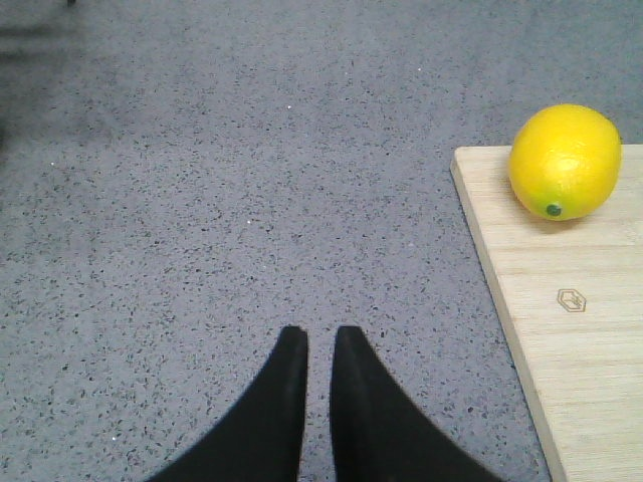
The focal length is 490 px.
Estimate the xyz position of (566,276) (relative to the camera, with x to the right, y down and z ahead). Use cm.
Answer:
(15.2, 3.5, 31.2)

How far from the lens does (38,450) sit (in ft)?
0.83

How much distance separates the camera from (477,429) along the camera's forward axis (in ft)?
0.88

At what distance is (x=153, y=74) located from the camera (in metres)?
0.46

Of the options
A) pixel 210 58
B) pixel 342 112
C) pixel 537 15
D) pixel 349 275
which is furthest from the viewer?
pixel 537 15

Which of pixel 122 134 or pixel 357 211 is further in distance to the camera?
pixel 122 134

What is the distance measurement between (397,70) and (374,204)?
175mm

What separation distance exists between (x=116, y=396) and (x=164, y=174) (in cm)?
16.9

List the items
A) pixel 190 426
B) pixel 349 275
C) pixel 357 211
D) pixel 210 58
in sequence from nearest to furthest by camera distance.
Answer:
pixel 190 426, pixel 349 275, pixel 357 211, pixel 210 58

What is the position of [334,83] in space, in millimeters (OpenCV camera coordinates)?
(11, -127, 461)

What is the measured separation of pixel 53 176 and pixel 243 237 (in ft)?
0.51

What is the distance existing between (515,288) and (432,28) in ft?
1.09

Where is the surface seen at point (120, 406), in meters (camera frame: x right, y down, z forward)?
(-0.109, 0.100, 0.269)

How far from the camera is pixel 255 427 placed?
0.234 feet

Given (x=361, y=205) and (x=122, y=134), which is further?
(x=122, y=134)

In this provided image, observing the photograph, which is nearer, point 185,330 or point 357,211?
point 185,330

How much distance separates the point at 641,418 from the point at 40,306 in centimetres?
34.3

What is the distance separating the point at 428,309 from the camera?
313 mm

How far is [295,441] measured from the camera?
0.276 ft

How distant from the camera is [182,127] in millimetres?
414

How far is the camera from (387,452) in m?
0.07

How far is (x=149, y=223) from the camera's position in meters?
0.35
